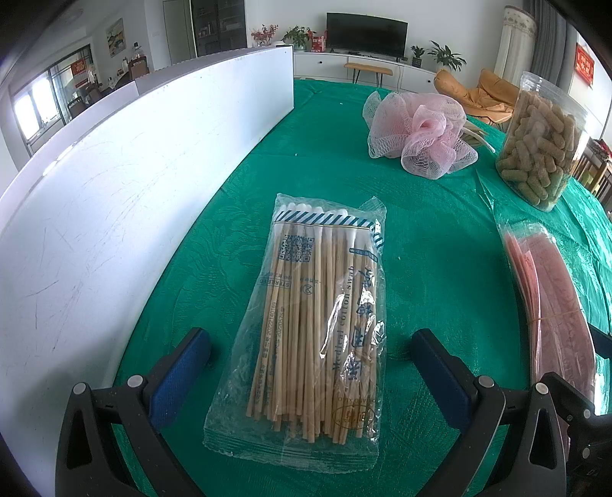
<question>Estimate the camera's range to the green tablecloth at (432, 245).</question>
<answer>Approximately 13.4 cm</answer>
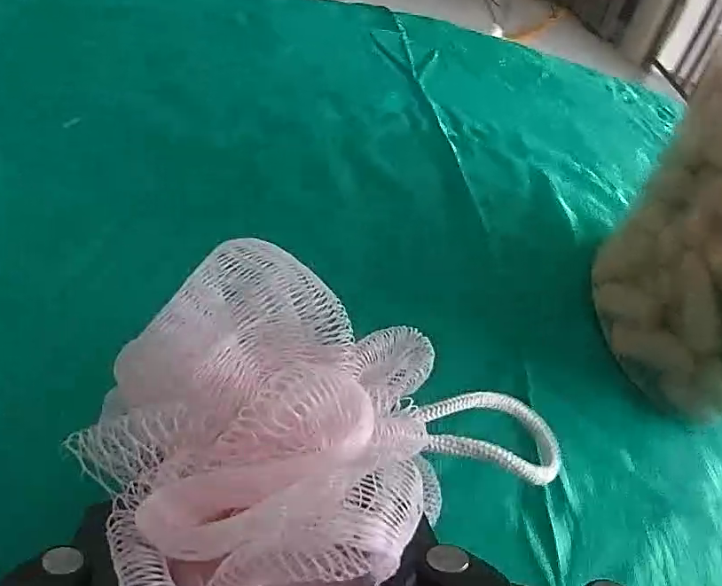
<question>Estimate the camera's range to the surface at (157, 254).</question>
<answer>Approximately 17.9 cm</answer>
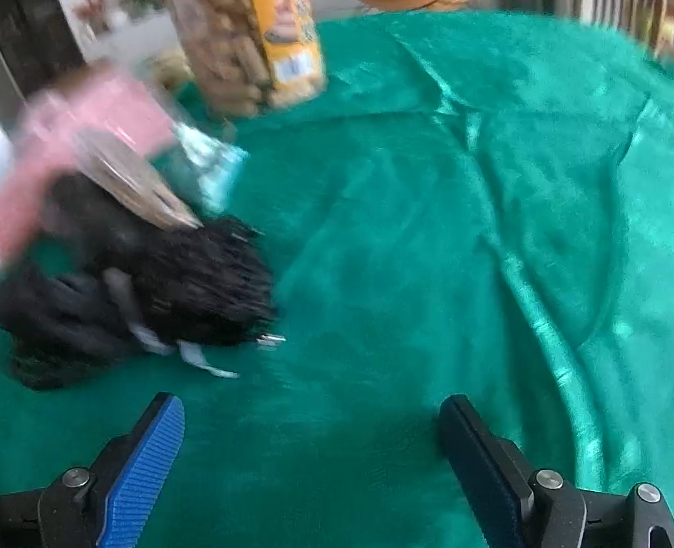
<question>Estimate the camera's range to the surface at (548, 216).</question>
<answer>Approximately 16.5 cm</answer>
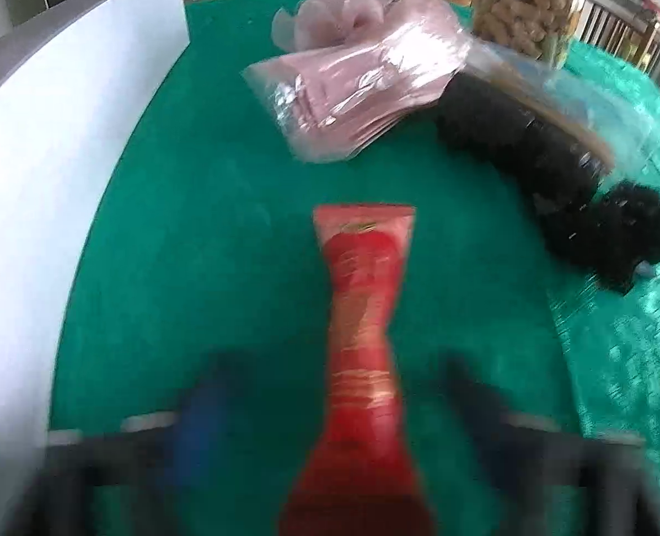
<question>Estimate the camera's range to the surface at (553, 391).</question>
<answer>Approximately 11.0 cm</answer>
